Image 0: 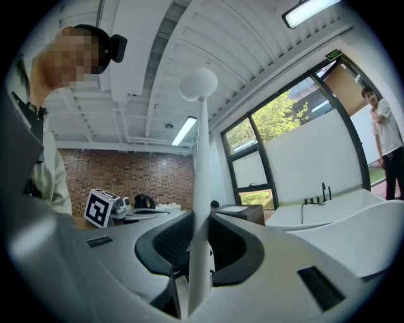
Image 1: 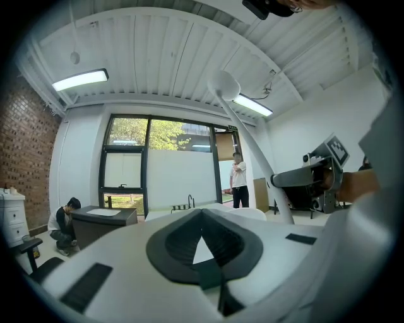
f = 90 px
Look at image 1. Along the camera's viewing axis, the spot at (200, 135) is 292cm out.
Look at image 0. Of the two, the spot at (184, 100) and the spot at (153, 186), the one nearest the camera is the spot at (184, 100).
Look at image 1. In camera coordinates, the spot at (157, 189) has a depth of 209cm.
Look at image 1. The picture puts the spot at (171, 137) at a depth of 253cm.
